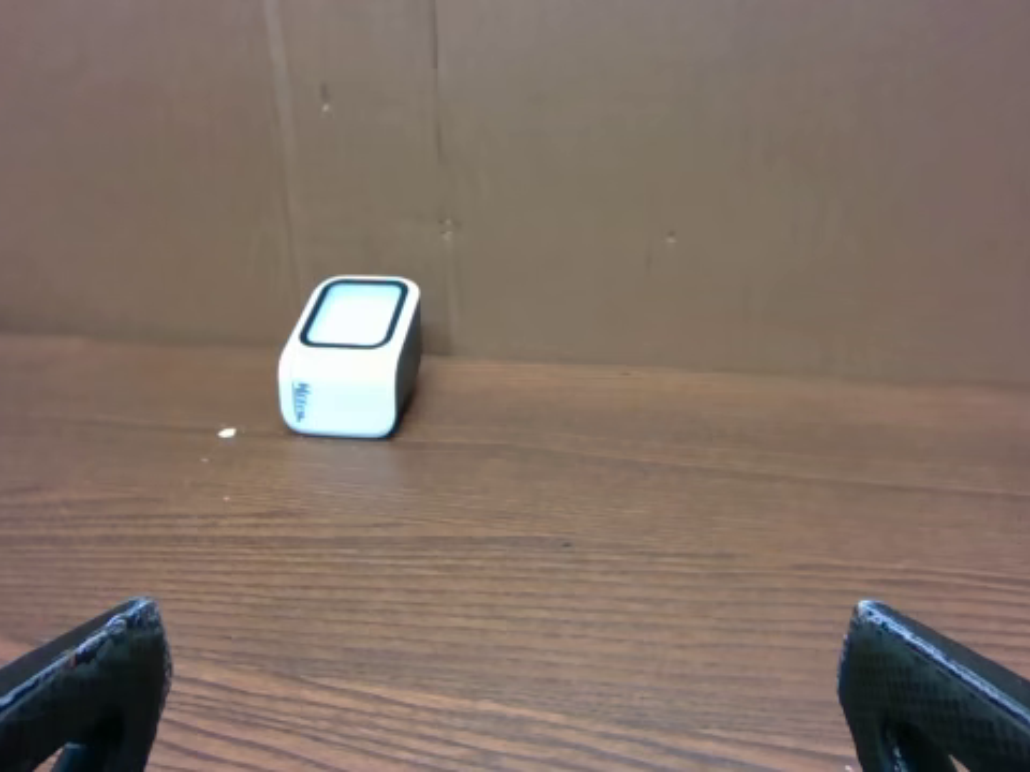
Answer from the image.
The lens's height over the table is twenty-six centimetres.
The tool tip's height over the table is nineteen centimetres.
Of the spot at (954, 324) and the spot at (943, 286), the spot at (954, 324) is lower.
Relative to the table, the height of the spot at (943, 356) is two centimetres.
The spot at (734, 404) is zero centimetres above the table.
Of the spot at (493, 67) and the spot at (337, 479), the spot at (337, 479) is lower.
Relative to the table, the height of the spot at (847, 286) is eight centimetres.
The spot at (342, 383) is five centimetres above the table.
